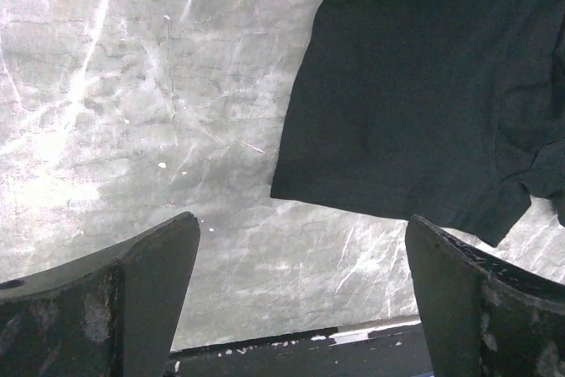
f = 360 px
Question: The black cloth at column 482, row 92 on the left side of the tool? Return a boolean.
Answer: false

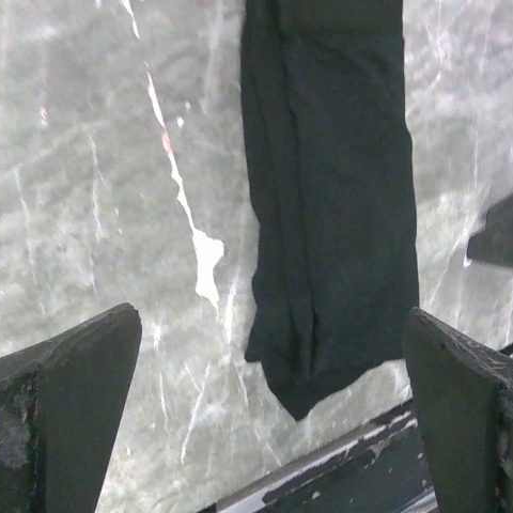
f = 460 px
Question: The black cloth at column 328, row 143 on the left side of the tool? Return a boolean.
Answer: false

